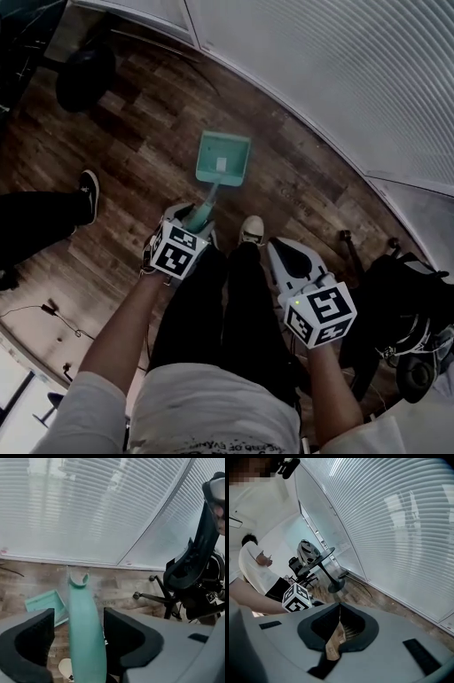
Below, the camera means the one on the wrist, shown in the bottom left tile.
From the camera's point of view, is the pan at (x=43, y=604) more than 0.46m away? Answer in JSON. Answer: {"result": true}
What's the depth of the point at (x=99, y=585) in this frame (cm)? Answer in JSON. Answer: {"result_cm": 91.5}
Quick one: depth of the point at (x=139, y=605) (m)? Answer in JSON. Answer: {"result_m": 1.024}
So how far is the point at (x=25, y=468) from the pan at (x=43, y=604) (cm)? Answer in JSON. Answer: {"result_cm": 80.5}
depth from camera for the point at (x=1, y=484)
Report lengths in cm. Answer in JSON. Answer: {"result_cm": 19.7}
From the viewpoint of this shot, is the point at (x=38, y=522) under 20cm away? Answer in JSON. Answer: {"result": false}
